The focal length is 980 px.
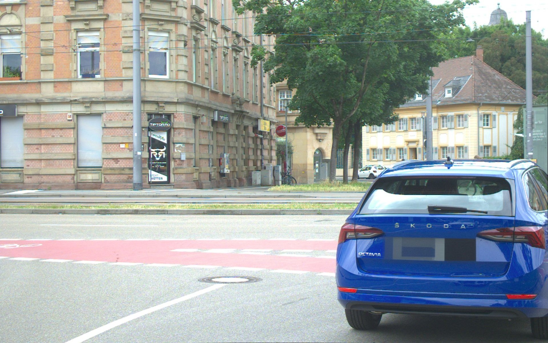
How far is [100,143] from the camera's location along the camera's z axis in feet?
143

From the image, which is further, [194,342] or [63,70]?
[63,70]

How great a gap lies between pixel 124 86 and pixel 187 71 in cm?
296

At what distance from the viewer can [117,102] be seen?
43148 mm

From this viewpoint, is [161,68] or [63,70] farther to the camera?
[161,68]

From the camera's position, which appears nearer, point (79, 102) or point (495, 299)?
point (495, 299)

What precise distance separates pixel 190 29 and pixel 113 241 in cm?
2723

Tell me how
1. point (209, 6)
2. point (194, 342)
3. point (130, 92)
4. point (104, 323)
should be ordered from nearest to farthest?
point (194, 342) < point (104, 323) < point (130, 92) < point (209, 6)

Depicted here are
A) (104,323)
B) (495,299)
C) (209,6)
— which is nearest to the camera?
(495,299)

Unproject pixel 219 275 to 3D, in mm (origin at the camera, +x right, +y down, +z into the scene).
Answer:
(-677, 1366, 12472)

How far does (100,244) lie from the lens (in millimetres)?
17352

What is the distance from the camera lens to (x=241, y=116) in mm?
54375

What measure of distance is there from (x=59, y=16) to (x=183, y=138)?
7685 mm

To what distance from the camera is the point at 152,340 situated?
26.6 feet

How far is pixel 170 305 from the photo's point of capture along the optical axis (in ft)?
32.9

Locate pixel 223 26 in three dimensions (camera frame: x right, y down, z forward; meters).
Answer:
(-2.49, -7.26, 50.52)

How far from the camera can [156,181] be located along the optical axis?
142ft

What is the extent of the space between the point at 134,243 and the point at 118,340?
30.9ft

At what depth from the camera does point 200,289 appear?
11.3 m

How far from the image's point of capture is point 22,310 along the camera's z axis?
9981 millimetres

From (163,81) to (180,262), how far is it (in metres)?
29.9

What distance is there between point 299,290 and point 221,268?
2.43m

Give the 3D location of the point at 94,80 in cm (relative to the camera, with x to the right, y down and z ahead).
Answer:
(-787, -384, 4331)
